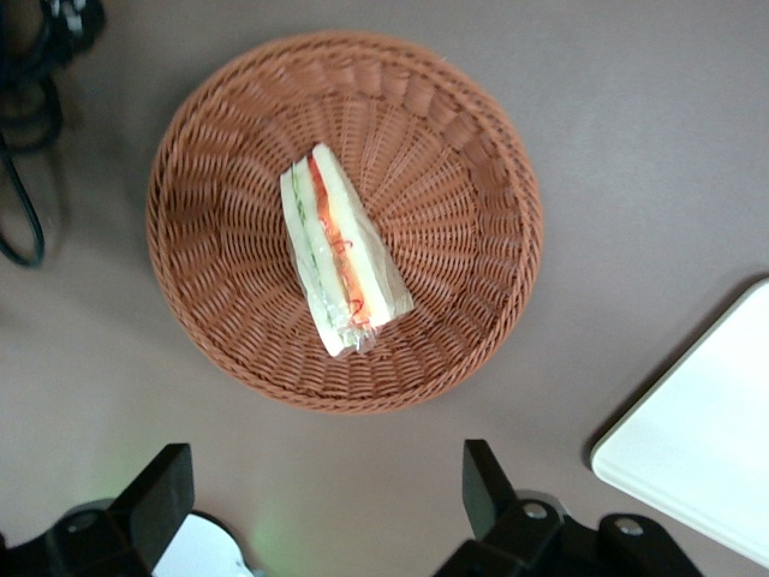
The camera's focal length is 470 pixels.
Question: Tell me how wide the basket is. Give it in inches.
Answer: 11.5 inches.

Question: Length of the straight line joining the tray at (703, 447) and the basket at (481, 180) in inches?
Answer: 14.9 inches.

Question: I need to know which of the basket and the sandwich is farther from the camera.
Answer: The basket.

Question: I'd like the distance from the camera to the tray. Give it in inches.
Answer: 19.1 inches.

